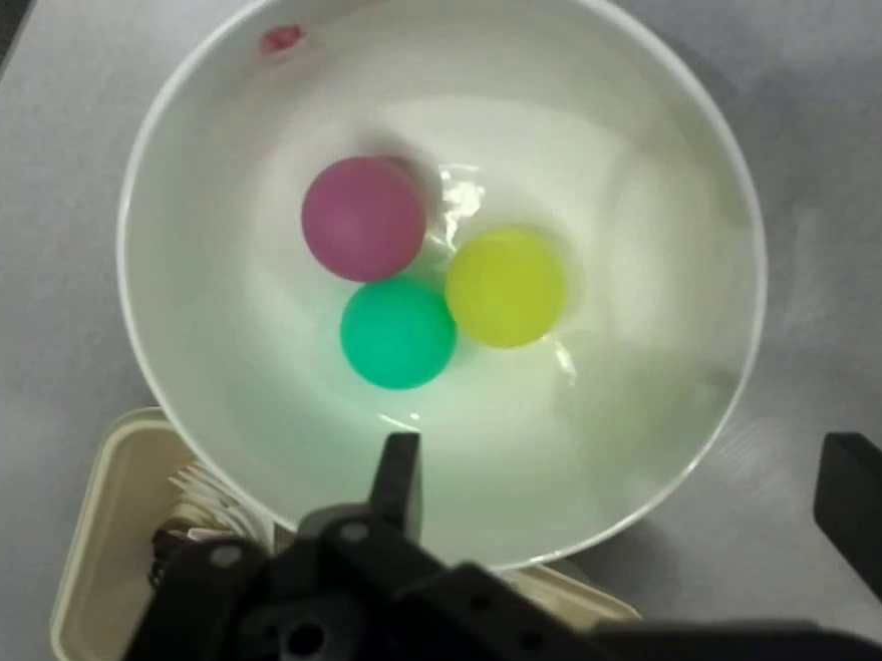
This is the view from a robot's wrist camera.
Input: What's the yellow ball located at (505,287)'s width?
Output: roughly 4.1 cm
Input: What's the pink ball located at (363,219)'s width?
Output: roughly 3.8 cm
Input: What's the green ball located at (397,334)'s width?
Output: roughly 3.8 cm
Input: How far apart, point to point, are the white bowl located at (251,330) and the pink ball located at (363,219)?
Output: roughly 5.9 cm
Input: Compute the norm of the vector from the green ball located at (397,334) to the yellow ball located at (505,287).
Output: roughly 3.8 cm
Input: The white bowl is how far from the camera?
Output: roughly 25.2 cm
